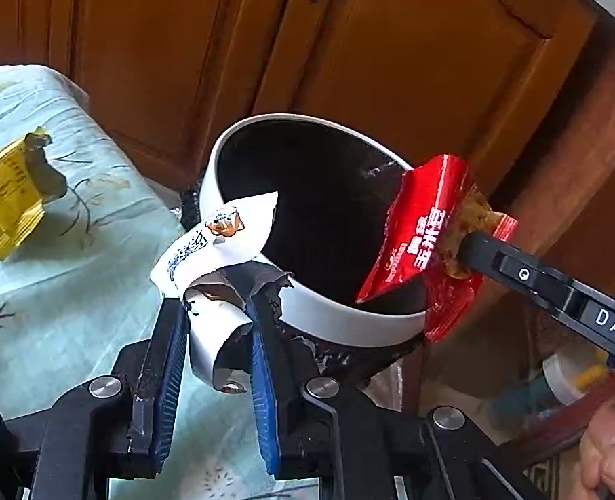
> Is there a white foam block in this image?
no
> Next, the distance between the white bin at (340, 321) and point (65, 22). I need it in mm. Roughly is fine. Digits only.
779
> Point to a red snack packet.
(418, 243)
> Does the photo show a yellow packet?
yes
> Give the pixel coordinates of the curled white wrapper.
(215, 294)
